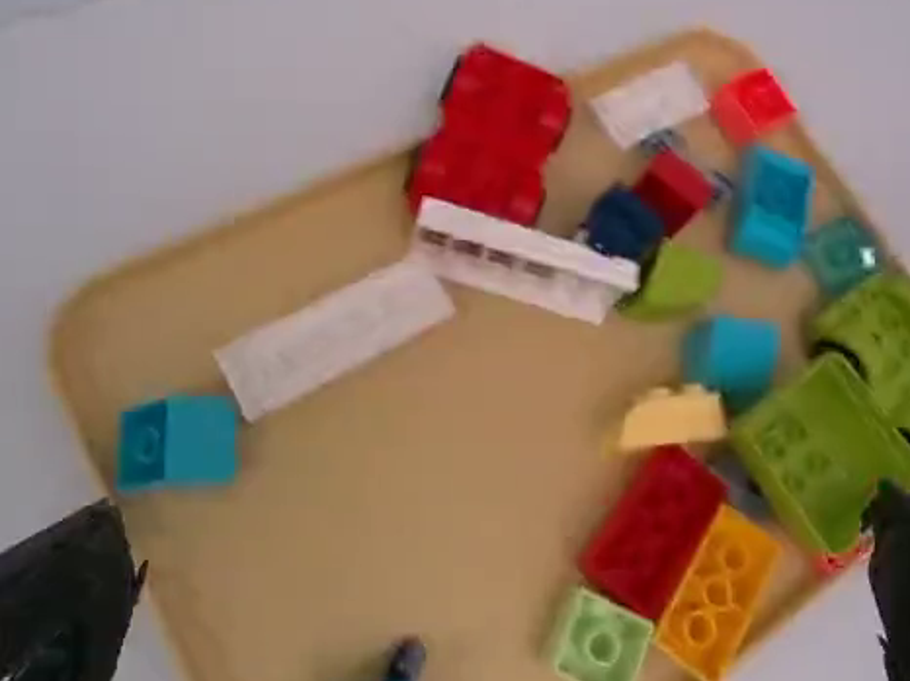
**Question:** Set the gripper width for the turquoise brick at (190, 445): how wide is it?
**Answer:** It measures about 4.4 centimeters.

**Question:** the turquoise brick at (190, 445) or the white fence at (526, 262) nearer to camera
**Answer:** The turquoise brick sits closer.

